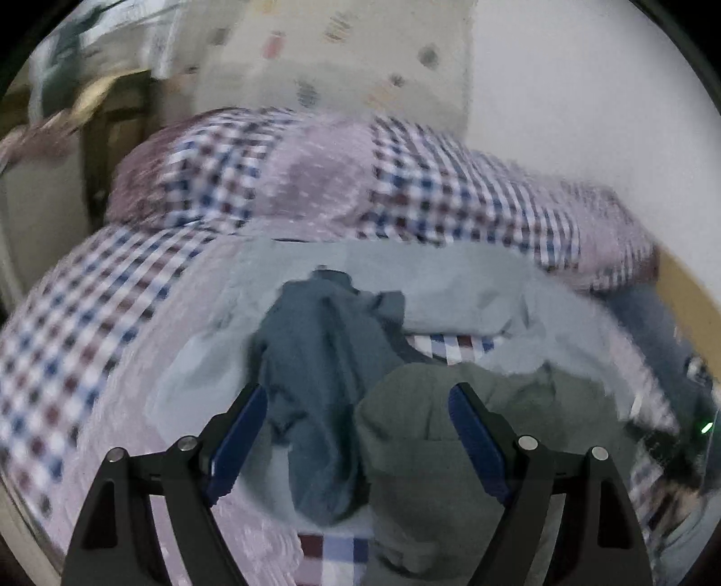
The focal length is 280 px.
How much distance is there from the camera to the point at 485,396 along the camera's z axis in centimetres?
23.7

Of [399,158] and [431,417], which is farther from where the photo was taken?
[399,158]

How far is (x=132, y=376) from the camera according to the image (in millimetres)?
224

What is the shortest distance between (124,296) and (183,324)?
0.413 ft

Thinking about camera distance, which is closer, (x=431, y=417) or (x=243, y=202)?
(x=431, y=417)

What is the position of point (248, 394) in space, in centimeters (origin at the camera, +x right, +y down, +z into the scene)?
(-4.0, 3.1, 9.5)

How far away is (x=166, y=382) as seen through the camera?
0.207 m

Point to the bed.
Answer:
(90, 343)

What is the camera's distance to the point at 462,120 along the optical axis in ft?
2.537

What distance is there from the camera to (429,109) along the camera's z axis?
0.757 meters

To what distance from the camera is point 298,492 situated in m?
0.179

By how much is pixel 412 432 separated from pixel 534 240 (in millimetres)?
648

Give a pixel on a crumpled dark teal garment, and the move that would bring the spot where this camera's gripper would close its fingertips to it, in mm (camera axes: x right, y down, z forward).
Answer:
(316, 361), offset (-26, -3, 52)

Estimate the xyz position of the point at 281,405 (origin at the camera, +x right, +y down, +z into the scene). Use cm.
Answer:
(-6.0, 7.5, 21.3)

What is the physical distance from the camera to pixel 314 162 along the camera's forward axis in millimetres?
472

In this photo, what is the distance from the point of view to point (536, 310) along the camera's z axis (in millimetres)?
457

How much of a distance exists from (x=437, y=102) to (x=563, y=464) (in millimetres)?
1066

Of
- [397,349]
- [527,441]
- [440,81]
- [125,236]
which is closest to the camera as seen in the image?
[527,441]

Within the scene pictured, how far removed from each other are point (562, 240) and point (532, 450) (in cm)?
77.8
